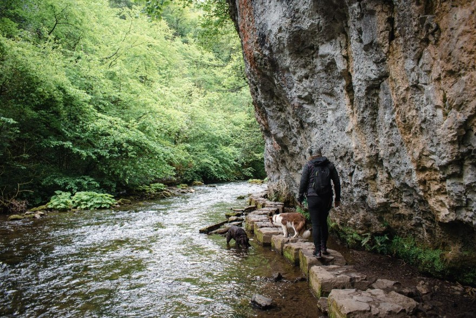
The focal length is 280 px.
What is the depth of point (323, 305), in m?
3.688
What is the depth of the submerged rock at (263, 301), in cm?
384.6
